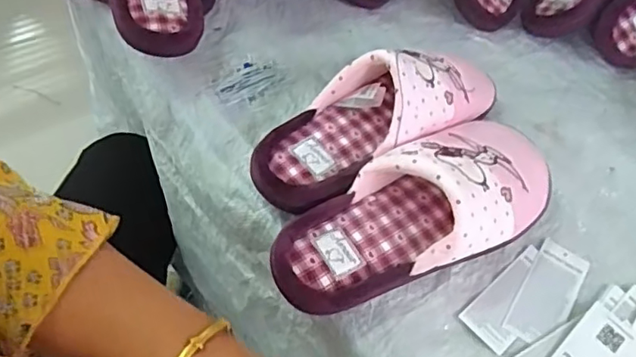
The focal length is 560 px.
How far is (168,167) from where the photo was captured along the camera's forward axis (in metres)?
0.53

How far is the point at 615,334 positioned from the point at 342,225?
210 millimetres

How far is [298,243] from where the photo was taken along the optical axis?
1.289ft

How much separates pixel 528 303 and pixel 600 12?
0.33 meters

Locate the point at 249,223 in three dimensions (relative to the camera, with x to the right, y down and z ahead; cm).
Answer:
(-5.6, 3.7, 45.1)

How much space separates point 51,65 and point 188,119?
2.704ft

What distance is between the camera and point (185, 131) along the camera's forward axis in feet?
1.62

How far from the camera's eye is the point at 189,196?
1.715ft

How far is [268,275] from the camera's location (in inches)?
18.69

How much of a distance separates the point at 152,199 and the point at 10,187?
14.40 inches

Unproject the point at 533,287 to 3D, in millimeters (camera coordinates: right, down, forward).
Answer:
(164, 83, 423)

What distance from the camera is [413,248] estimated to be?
0.41m

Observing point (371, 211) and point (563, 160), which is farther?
point (563, 160)

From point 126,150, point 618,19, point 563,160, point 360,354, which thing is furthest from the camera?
point 126,150

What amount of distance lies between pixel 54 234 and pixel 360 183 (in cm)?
21.1

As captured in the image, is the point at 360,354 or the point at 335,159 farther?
the point at 335,159

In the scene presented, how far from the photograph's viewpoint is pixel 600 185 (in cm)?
49.4

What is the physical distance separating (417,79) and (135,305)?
0.27 metres

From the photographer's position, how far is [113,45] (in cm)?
57.0

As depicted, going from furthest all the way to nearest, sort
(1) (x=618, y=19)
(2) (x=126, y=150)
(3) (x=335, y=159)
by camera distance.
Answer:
(2) (x=126, y=150), (1) (x=618, y=19), (3) (x=335, y=159)

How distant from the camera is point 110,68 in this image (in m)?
0.60

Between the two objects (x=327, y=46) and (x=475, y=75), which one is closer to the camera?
(x=475, y=75)

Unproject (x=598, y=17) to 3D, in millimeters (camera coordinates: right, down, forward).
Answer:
(288, -165, 572)
